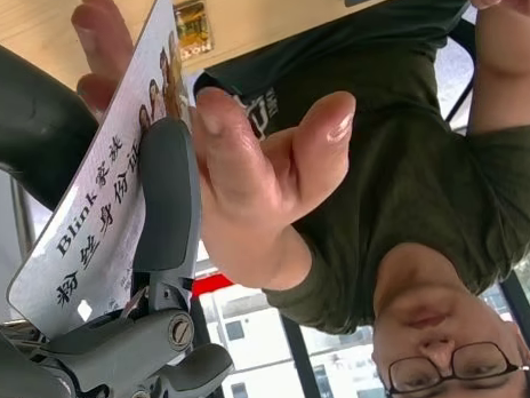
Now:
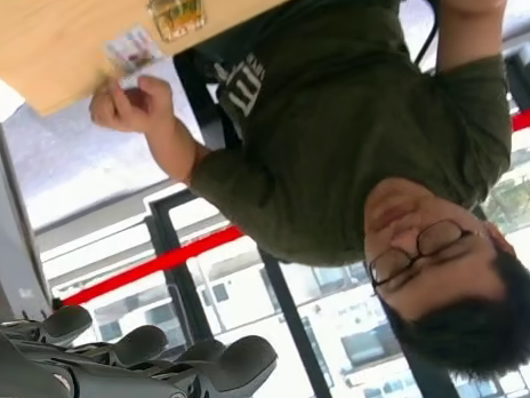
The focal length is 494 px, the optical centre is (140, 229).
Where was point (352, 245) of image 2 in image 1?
[361, 305]
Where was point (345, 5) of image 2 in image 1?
[376, 45]
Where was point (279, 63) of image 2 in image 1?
[297, 104]
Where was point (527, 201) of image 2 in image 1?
out of view
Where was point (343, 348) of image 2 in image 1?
out of view
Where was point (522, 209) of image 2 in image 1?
out of view
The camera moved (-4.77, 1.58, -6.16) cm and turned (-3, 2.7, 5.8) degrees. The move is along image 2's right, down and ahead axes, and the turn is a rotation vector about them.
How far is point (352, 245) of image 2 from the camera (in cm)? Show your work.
In image 1: (361, 305)
Lens distortion: small
With the camera's turn undone = (361, 305) rotated by (3, -2.7, -5.8) degrees = (338, 257)
Shift in x = 338 − 352 = -14 px
Pixels from centre = 338 − 140 = 198 px
Depth = (focal length × move right − pixels from centre × move ahead) ÷ shift = (494 × (-4.77) − 198 × (-6.16)) ÷ (-14) = (-2356.38 − (-1219.68)) ÷ (-14) = -1136.7 ÷ (-14) = 81.2 cm
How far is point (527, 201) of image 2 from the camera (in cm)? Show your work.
In image 1: out of view, so can't triangulate
Estimated depth ≈ 331.7 cm
